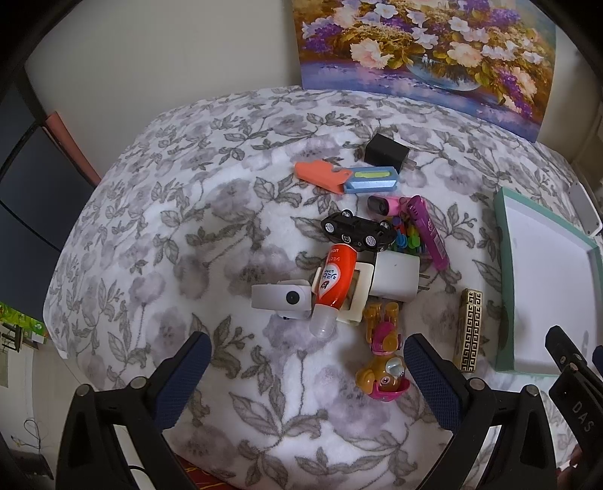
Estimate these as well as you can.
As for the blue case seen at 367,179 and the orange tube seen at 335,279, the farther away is the blue case.
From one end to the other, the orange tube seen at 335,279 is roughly 7.7 centimeters.
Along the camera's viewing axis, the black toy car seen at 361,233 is 20.4 centimeters out.
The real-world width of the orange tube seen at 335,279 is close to 2.2 centimeters.
